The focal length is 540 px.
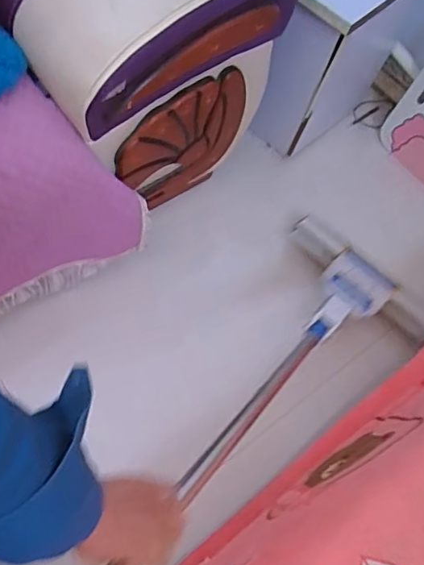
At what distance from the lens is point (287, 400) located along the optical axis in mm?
1152

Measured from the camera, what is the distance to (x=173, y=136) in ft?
3.46

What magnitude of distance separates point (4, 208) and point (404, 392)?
0.76 metres

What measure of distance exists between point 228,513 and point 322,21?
970 mm

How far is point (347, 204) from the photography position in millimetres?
1536

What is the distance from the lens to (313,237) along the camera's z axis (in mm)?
1254

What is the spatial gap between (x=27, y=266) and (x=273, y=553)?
0.63 meters

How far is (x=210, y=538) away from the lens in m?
0.99

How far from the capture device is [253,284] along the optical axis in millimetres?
1291

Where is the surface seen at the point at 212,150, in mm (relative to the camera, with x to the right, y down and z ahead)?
(-1, -288, 1184)

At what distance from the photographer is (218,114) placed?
3.585ft

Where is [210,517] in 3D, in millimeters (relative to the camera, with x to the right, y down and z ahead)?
(-4, 457, 1059)

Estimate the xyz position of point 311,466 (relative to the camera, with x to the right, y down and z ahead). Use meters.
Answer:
(0.176, 0.328, 0.984)

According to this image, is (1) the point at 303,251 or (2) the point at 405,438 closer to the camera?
(2) the point at 405,438

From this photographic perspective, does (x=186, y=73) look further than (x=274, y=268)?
No

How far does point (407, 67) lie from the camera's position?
1383 millimetres

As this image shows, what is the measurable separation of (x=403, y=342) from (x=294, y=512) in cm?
57.9

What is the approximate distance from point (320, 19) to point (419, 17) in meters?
0.37

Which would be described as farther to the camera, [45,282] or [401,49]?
[401,49]

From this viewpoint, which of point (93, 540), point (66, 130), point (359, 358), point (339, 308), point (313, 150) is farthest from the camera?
point (313, 150)

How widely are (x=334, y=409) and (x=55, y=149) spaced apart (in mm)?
753

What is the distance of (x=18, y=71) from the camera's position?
0.89 meters

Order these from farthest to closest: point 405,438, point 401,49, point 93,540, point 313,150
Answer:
1. point 313,150
2. point 401,49
3. point 405,438
4. point 93,540
